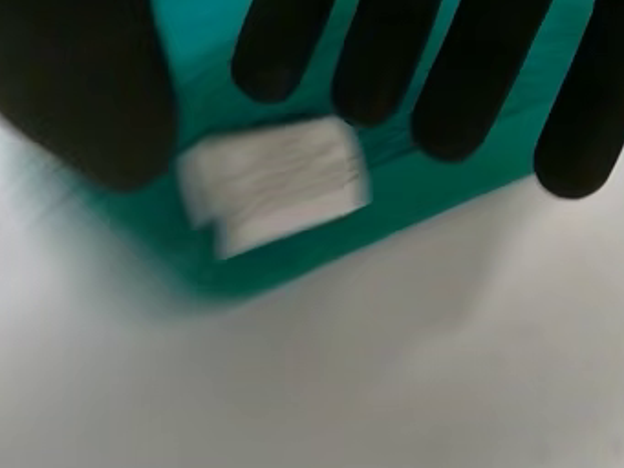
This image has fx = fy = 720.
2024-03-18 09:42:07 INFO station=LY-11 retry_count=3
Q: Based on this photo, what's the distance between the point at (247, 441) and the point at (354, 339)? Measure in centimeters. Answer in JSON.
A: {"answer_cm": 3.7}
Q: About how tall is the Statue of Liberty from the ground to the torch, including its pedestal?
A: About 93 metres
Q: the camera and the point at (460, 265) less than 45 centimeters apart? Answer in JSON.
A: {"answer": true}
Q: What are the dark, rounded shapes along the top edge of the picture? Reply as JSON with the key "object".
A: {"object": "gripper fingers"}
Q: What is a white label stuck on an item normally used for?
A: Giving information about the item
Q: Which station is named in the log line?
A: The station is LY-11.
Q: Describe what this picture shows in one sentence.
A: A blurry close-up shows black fingers over a teal item with a white patch on it, against a pale grey-white background.
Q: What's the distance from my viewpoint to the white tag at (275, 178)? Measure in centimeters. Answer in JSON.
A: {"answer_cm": 18.8}
